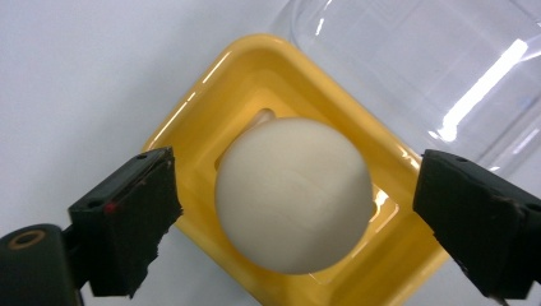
<question>From the viewpoint of this shot, is the surface at x=297, y=59 under 60mm away? Return a boolean.</question>
<answer>False</answer>
<question>Give me the depth of the white egg @ x=294, y=194.</question>
<answer>Around 105mm</answer>
<question>Give me the depth of the yellow tray @ x=192, y=117.</question>
<answer>Around 125mm</answer>
<question>The surface at x=414, y=219 — depth?</question>
<answer>Around 134mm</answer>
<question>farther from camera: the surface at x=162, y=114 or the surface at x=300, y=106?</question>
<answer>The surface at x=162, y=114</answer>
<question>Tell me the distance between the camera and the surface at x=109, y=60.</question>
<answer>Around 159mm</answer>
